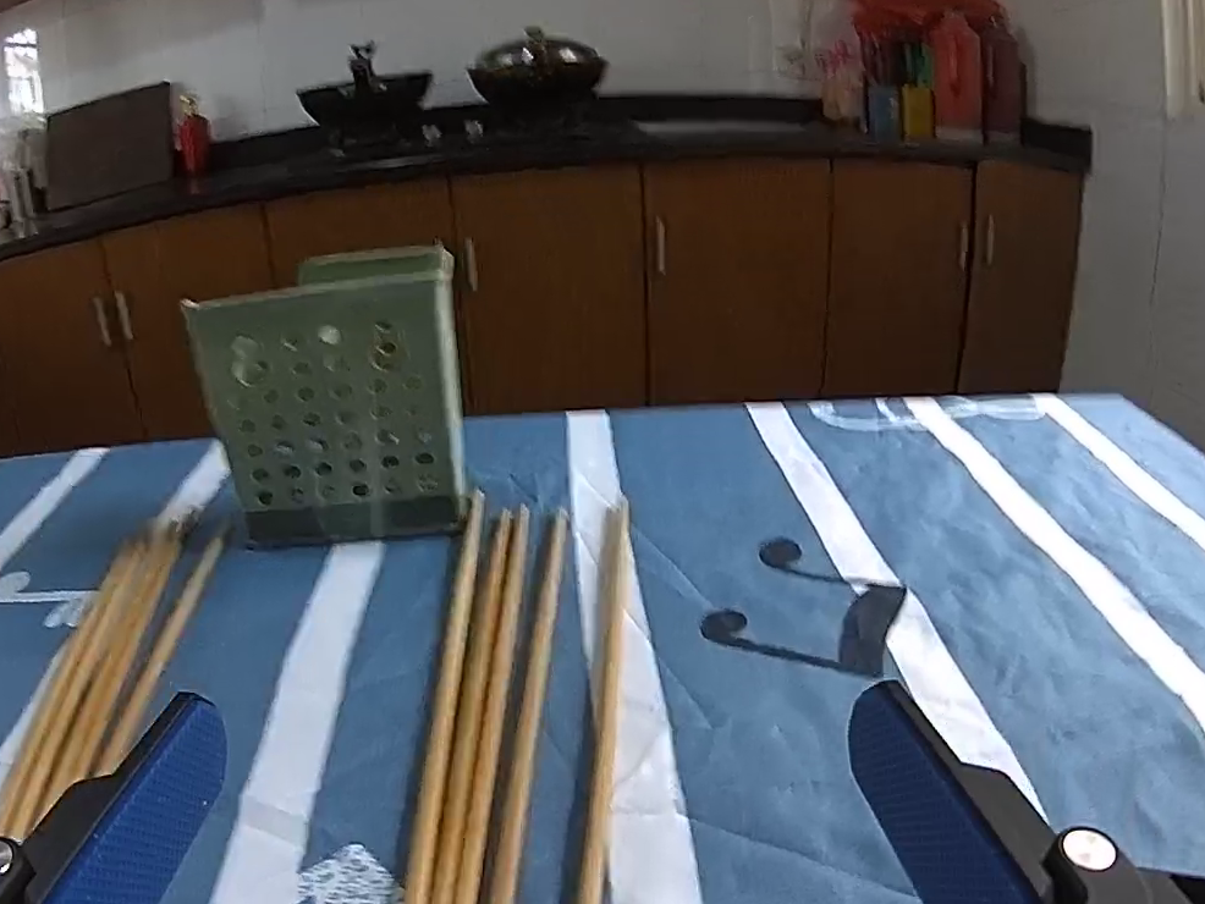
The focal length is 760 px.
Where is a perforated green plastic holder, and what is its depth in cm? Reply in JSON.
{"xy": [334, 376], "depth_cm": 36.0}
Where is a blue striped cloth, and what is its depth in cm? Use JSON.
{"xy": [1115, 630], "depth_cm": 28.5}
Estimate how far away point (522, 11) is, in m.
1.708
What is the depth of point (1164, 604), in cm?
29.4
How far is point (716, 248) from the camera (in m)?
1.482
